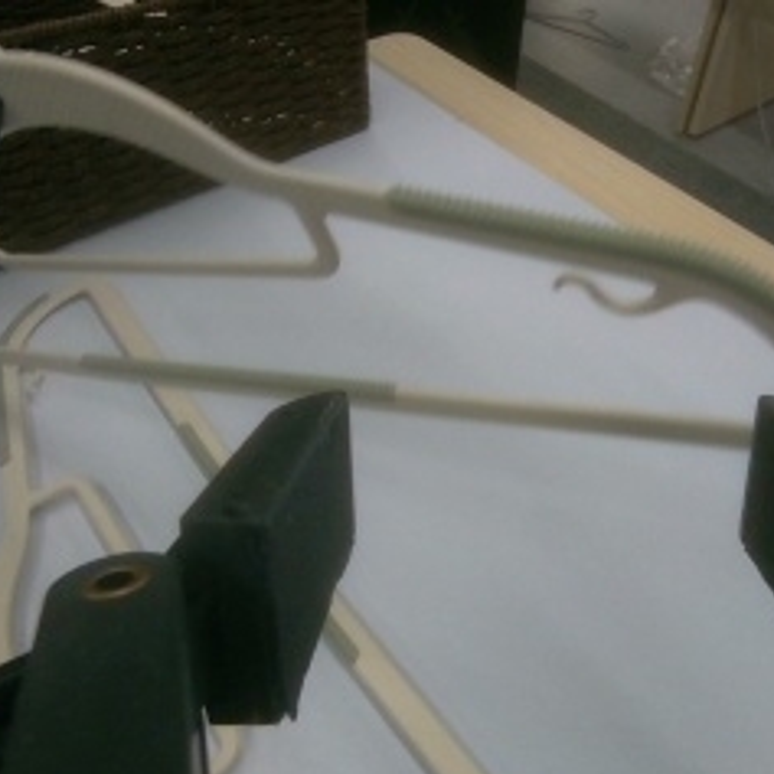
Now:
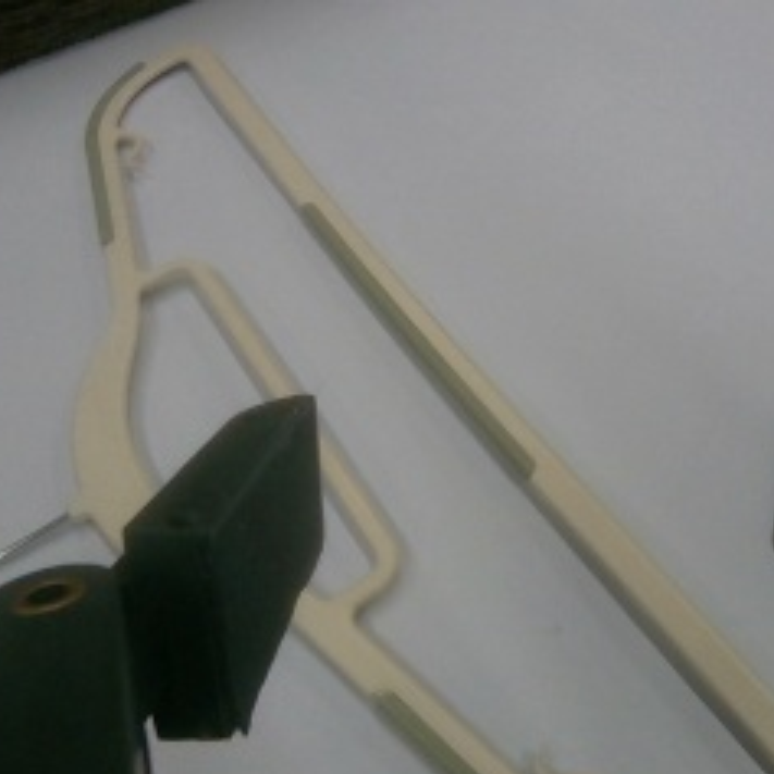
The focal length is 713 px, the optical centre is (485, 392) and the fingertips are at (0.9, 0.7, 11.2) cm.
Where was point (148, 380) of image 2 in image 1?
[31, 589]
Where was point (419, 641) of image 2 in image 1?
out of view
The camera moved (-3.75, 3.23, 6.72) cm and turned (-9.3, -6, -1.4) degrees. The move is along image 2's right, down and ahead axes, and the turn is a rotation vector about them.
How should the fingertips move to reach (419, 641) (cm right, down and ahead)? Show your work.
Match in image 1: out of view, so can't triangulate
Estimated depth ≈ 20.3 cm
Right of the camera = (x - centre x) × depth / focal length = (419 - 485) × 20.3 / 713 = -1.9 cm
Down from the camera = (y - centre y) × depth / focal length = (641 - 392) × 20.3 / 713 = 7.1 cm
From the fingertips = (right, down, depth) - fingertips = (-1.9, 7.1, 20.3) - (0.9, 0.7, 11.2) = (-2.8, 6.4, 9.1) cm
Would closing now pinch that exact spot? no
